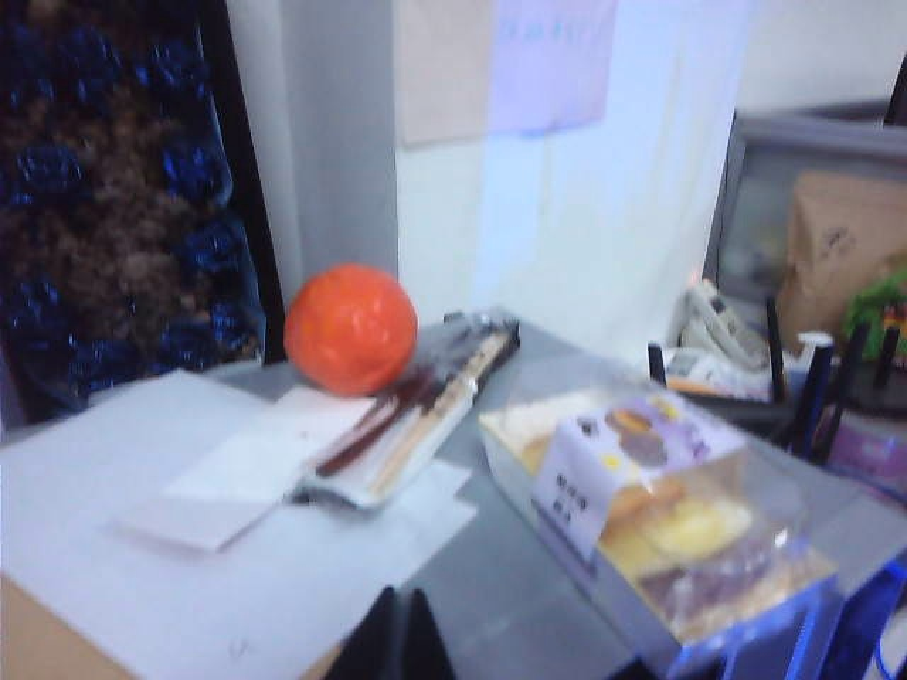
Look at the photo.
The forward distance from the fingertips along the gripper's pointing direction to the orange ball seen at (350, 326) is 25 cm.
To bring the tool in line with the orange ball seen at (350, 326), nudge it left.
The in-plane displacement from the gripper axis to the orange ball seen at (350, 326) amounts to 6 cm left and 8 cm down.
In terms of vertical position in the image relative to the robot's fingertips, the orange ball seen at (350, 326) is further up.
